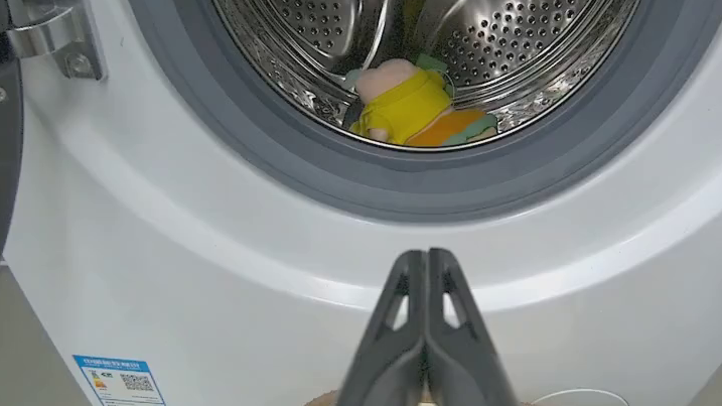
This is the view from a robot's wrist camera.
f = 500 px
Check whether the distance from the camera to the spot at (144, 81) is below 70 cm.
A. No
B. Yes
B
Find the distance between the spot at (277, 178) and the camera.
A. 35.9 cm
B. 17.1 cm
A
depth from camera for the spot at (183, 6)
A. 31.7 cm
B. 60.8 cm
A
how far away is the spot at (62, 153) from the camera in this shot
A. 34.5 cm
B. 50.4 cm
A
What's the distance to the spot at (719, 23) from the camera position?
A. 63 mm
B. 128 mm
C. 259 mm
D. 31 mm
C
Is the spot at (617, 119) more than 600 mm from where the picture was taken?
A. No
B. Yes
A
